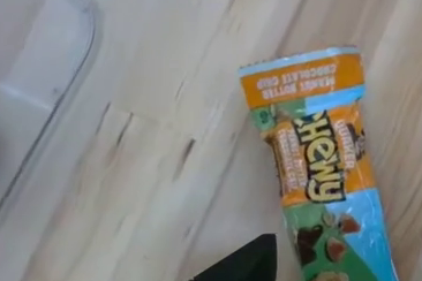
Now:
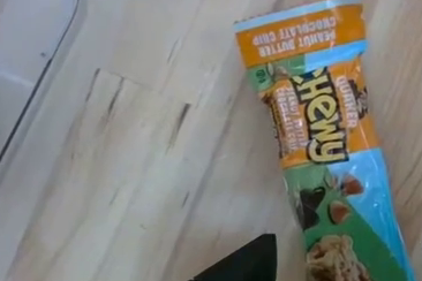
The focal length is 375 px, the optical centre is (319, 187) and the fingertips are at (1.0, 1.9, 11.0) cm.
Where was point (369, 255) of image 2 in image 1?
out of view
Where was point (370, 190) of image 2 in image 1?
[366, 229]
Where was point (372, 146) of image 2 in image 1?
[369, 187]
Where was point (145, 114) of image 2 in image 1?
[152, 148]
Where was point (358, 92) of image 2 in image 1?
[355, 135]
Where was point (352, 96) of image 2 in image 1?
[350, 138]
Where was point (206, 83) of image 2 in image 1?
[211, 119]
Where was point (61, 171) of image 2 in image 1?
[68, 201]
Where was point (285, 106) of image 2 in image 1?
[286, 147]
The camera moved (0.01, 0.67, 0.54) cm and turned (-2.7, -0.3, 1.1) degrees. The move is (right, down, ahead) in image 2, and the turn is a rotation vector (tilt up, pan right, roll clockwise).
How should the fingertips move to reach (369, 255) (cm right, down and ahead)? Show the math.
In image 1: out of view, so can't triangulate
Depth by eye ≈ 11.6 cm
Right of the camera = (x - centre x) · depth / focal length = (369 - 319) · 11.6 / 375 = 1.5 cm
Down from the camera = (y - centre y) · depth / focal length = (255 - 187) · 11.6 / 375 = 2.1 cm
Offset = (right, down, depth) - fingertips = (1.5, 2.1, 11.6) - (1.0, 1.9, 11.0) = (0.5, 0.2, 0.6) cm
Is that point where the fingertips would close? maybe
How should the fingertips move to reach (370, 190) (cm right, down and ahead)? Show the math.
In image 1: (366, 229)
Lens distortion: small
With the camera's turn undone = (366, 229) rotated by (2.7, 0.3, -1.1) degrees = (368, 210)
Parallax in y = 210 - 190 = 20 px
Pixels from centre = 210 - 187 = 23 px
Depth = (focal length · move down - pixels from centre · move ahead) / parallax = (375 · 0.67 - 23 · 0.54) / 20 = (251.25 - 12.42) / 20 = 238.83 / 20 = 11.9 cm
Right of the camera = (x - centre x) · depth / focal length = (370 - 319) · 11.9 / 375 = 1.6 cm
Down from the camera = (y - centre y) · depth / focal length = (190 - 187) · 11.9 / 375 = 0.1 cm
Offset = (right, down, depth) - fingertips = (1.6, 0.1, 11.9) - (1.0, 1.9, 11.0) = (0.6, -1.8, 0.9) cm
Is that point where the fingertips would close? no
